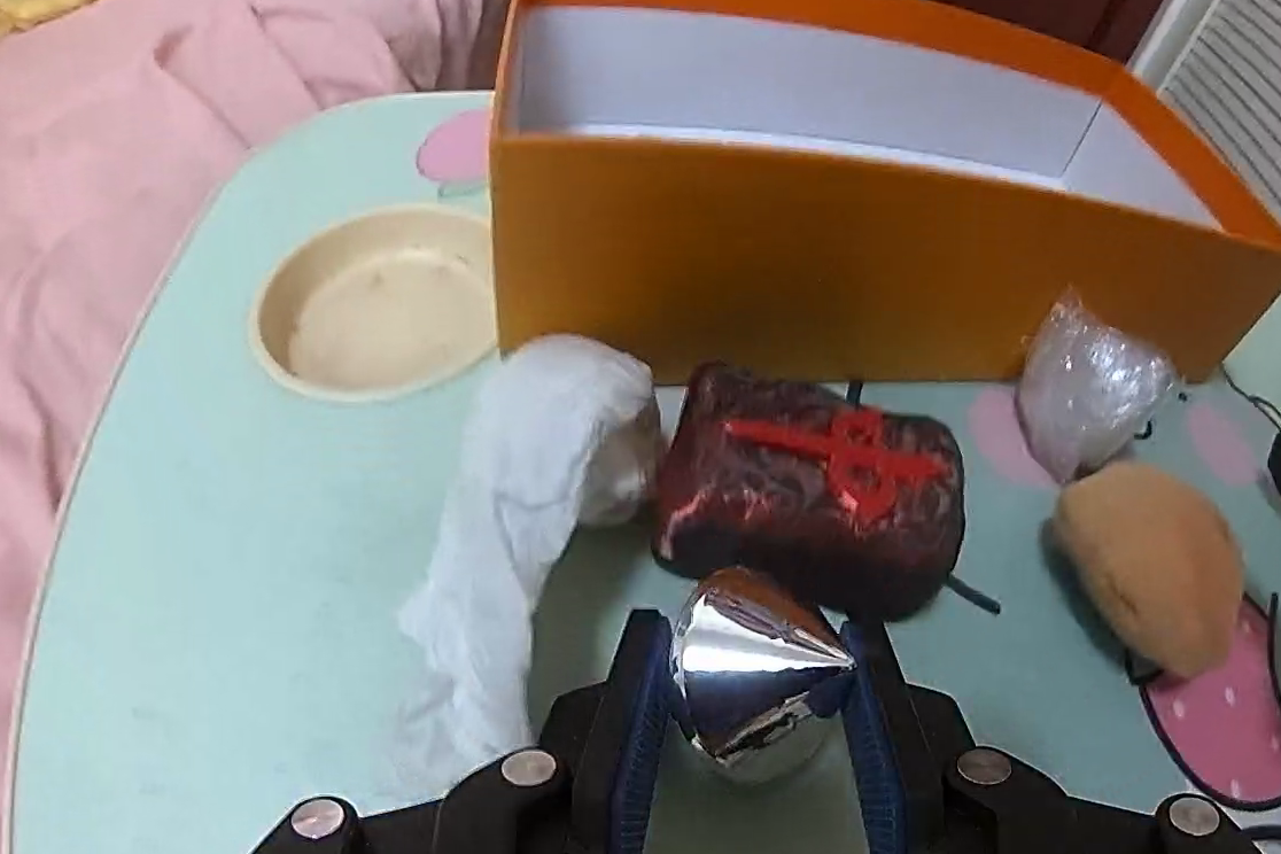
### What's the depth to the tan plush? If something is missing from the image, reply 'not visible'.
5.4 inches

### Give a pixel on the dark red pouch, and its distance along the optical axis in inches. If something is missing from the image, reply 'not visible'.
(812, 480), 4.9 inches

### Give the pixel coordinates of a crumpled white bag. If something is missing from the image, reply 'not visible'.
(525, 468)

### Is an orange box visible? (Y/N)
Y

